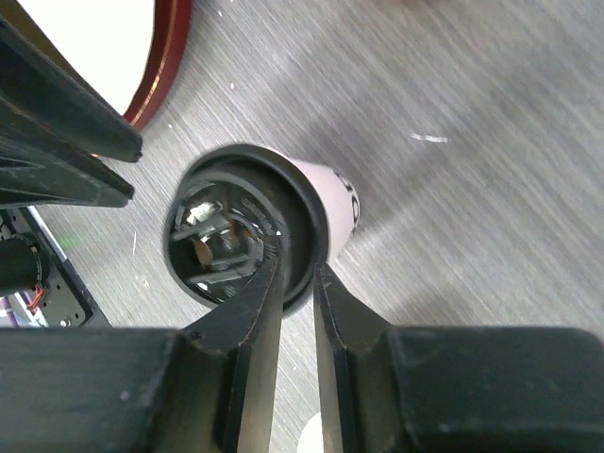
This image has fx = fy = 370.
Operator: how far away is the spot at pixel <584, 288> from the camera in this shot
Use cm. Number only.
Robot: 22.0
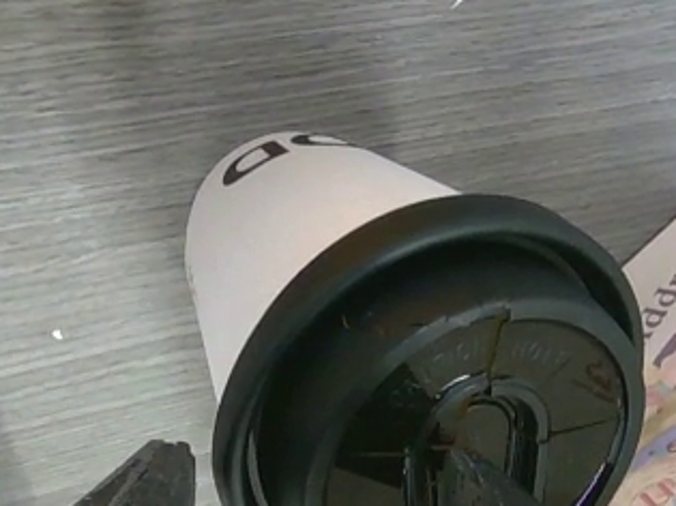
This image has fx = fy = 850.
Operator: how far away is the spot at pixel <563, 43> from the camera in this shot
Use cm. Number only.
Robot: 26.4
